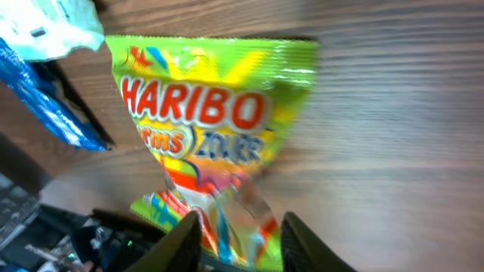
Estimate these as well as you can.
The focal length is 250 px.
Question: The long blue packet seen at (26,76) lands on which side, left or right, if the image is flipped side-to-side?
Answer: Right

Question: Suppose the planner mirrors the frame horizontally. Which side, left or right, holds the long blue packet seen at (26,76)?
Answer: Right

